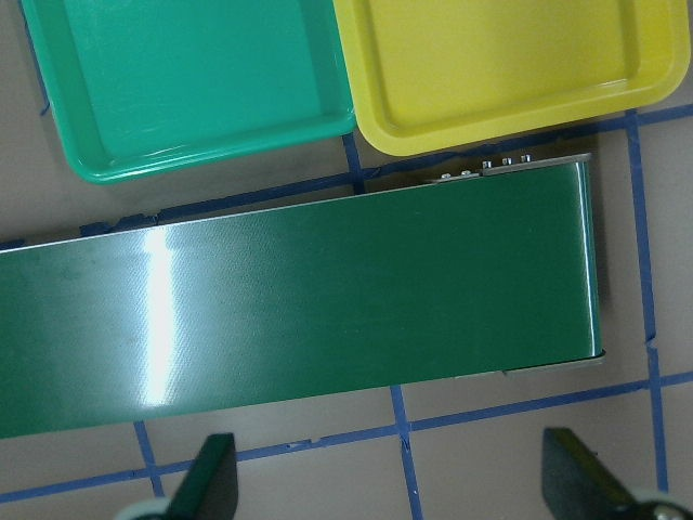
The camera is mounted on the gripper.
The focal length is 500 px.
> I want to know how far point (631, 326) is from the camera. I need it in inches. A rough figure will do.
18
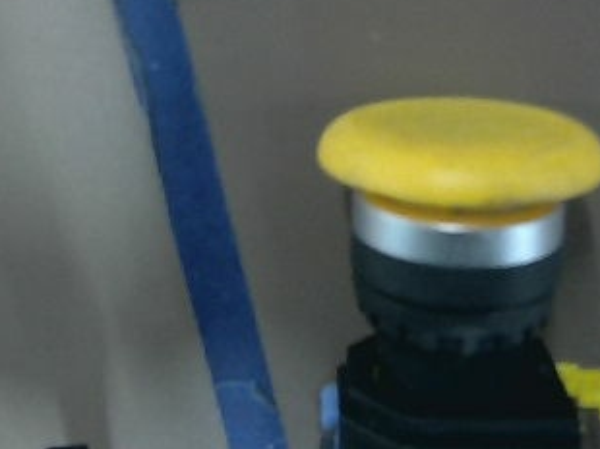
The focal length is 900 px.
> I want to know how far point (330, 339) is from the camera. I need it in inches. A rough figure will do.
6
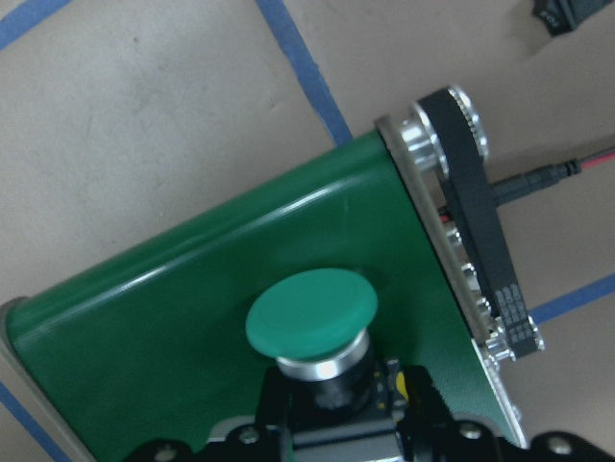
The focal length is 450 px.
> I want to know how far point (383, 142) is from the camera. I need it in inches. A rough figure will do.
5
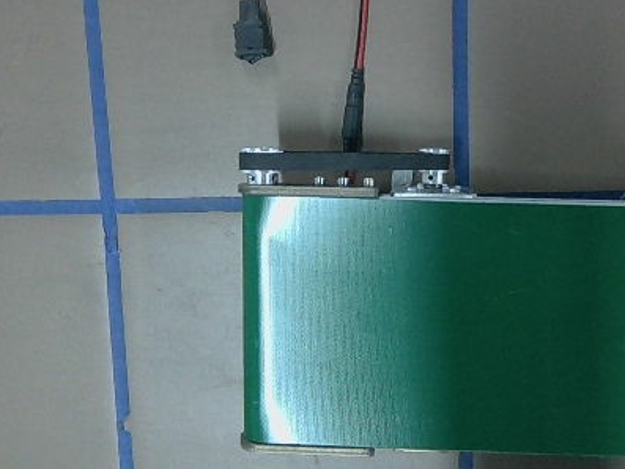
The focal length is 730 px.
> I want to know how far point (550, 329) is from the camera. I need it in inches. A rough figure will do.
16
